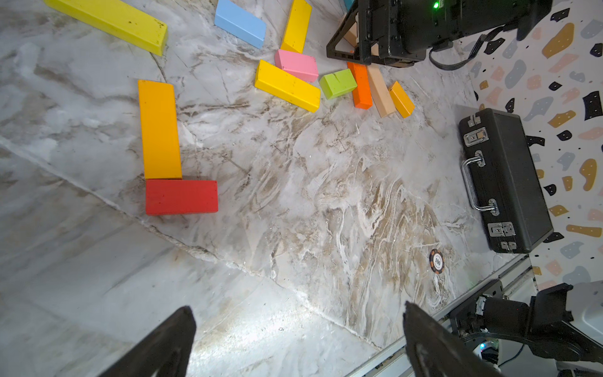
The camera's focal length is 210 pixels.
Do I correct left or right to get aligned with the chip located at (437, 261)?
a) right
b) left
a
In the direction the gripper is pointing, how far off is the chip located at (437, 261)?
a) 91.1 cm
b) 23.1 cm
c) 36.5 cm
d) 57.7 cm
b
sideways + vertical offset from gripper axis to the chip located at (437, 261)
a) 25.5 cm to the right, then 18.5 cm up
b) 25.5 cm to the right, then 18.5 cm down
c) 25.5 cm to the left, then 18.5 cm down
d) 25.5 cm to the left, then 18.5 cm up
b
